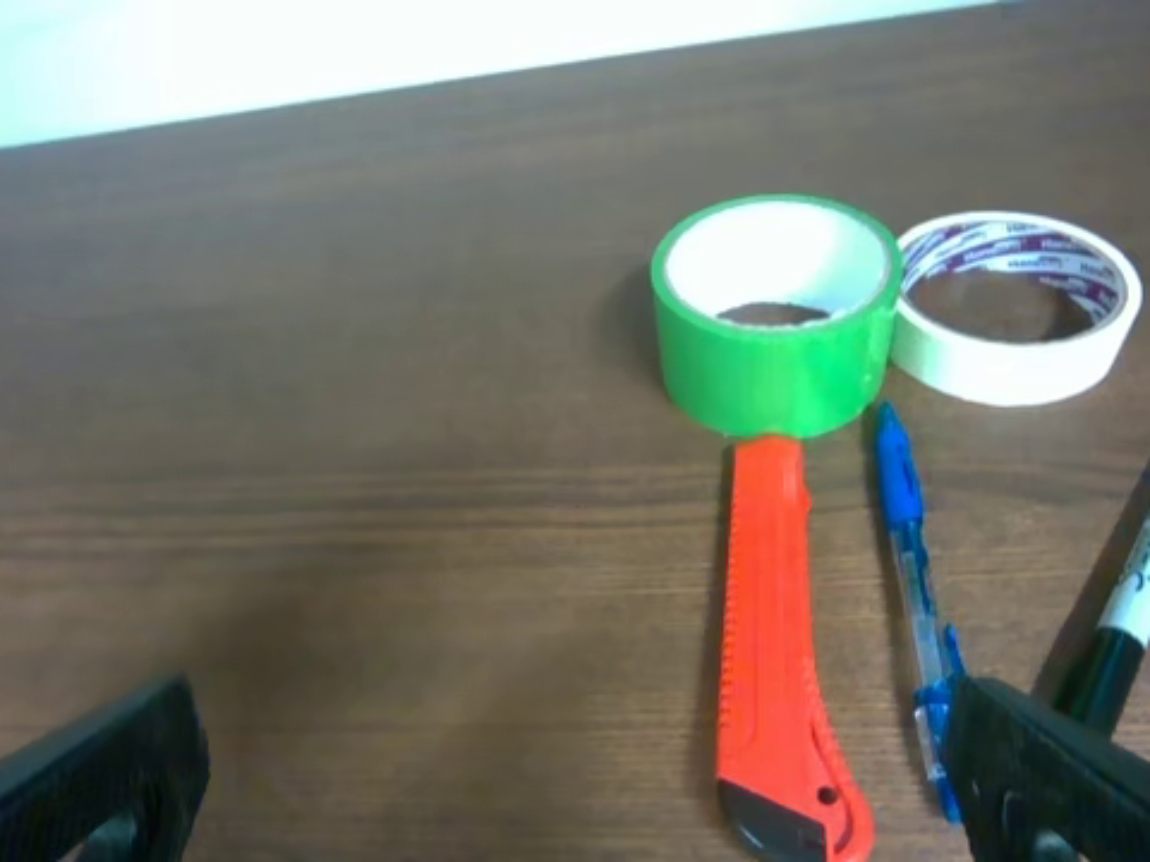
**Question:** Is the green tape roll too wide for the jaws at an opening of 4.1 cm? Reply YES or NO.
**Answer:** YES

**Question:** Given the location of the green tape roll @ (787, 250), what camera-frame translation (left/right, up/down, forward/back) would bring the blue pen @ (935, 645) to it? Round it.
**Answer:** 2 cm left, 14 cm up, 10 cm forward

